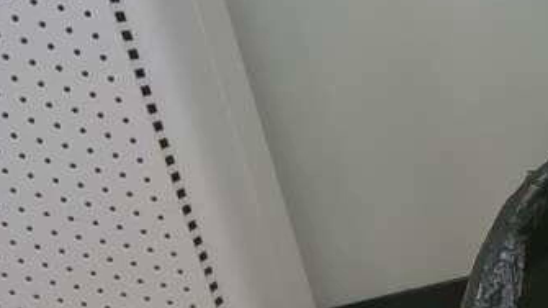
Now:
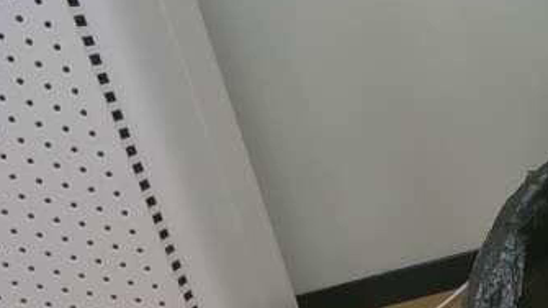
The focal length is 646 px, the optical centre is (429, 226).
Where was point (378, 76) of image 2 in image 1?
[402, 97]
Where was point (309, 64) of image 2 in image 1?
[336, 85]
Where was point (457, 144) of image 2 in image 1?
[477, 166]
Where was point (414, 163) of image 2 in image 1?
[435, 182]
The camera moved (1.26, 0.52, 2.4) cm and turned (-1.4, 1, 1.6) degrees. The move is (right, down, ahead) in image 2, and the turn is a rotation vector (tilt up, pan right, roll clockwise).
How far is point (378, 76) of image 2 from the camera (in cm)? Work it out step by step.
Match in image 1: (402, 97)
Lens distortion: small
Corrected for the turn = (402, 97) rotated by (1.4, -1, -1.6) degrees = (387, 81)
Disparity in x = 387 - 378 = 9 px, too small to triangulate
Depth by eye: about 100.2 cm
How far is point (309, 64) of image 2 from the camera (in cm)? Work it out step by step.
Match in image 1: (336, 85)
Lens distortion: small
Corrected for the turn = (336, 85) rotated by (1.4, -1, -1.6) degrees = (320, 71)
Disparity in x = 320 - 309 = 11 px
Pixels from centre = 320 - 429 = -109 px
Depth = (focal length * move right - pixels from centre * move ahead) / disparity = (646 * 1.26 - (-109) * 2.4) / 11 = (813.96 - (-261.6)) / 11 = 1075.56 / 11 = 97.8 cm
